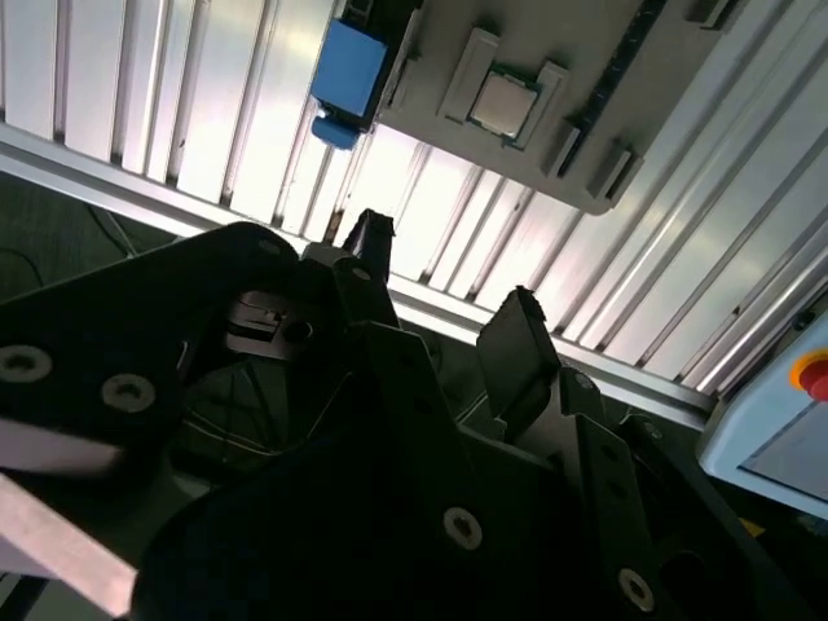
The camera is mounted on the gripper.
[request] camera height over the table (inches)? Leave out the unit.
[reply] 14.1
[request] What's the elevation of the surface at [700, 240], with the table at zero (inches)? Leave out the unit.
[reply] 0.0
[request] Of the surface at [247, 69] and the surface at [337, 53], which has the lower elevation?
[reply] surface at [247, 69]
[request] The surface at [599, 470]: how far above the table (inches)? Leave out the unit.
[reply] 11.7
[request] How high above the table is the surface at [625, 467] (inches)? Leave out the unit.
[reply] 11.6
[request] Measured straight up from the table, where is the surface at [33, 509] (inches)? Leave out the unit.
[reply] 12.7
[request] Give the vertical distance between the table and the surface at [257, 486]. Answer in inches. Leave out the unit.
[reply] 12.4
